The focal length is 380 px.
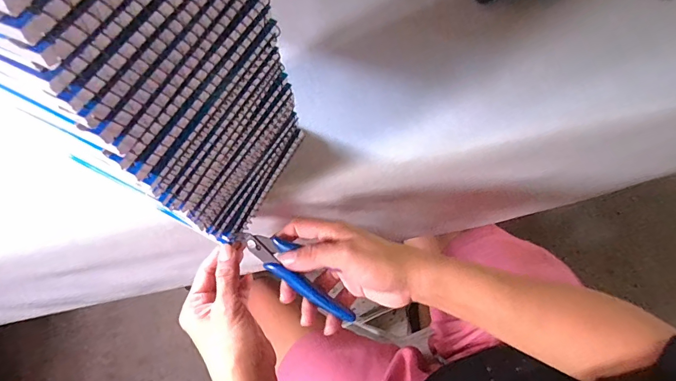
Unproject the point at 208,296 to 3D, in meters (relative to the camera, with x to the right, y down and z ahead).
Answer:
(-0.111, 0.090, 0.338)

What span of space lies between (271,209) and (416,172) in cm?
14.8

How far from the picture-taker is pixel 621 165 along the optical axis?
1.597 ft

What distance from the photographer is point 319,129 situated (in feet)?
1.272

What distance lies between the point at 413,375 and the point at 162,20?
0.430 meters

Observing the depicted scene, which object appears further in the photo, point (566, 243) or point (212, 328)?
point (566, 243)

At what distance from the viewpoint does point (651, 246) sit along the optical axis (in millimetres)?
1109

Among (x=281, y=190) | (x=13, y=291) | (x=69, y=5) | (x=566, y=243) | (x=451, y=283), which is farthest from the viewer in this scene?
(x=566, y=243)

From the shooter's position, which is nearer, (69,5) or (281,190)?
(69,5)

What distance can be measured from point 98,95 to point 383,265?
0.218m

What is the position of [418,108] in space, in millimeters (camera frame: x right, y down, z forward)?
(85, -87, 398)

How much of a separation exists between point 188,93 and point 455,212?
1.192 feet

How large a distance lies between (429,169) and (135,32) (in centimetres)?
29.0

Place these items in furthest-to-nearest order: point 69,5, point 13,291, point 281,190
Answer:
point 13,291 → point 281,190 → point 69,5

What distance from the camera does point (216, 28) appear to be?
20.5 centimetres

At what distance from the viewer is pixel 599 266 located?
112.4cm

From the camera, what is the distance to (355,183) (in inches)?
15.16

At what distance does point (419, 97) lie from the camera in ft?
1.323

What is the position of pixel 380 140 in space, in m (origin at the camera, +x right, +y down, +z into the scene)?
(0.042, -0.051, 0.380)

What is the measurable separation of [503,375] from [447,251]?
0.190m

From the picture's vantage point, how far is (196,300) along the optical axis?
33.7 cm

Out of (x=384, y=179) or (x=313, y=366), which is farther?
(x=313, y=366)

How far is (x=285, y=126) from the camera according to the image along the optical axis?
13.54 inches
